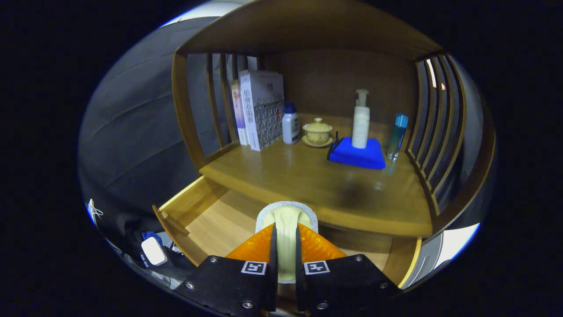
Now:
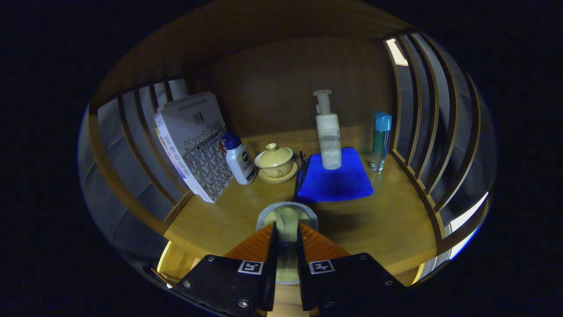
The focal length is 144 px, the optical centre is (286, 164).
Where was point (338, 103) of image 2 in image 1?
[372, 104]
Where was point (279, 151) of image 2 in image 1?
[322, 124]
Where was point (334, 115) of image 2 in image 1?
[368, 108]
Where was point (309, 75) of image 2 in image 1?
[356, 78]
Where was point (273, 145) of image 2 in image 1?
[319, 119]
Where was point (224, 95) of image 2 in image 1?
[289, 77]
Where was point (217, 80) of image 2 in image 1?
[287, 65]
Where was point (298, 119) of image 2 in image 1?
[340, 108]
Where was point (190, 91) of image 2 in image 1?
[260, 68]
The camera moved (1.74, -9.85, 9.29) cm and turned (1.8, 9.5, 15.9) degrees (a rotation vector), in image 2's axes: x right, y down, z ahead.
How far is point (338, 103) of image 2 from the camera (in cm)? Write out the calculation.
Match in image 1: (372, 104)
Lens distortion: too large to triangulate
Depth ≈ 29.0 cm
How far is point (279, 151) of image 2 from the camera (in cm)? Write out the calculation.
Match in image 1: (322, 124)
Lens distortion: too large to triangulate
Depth ≈ 30.2 cm
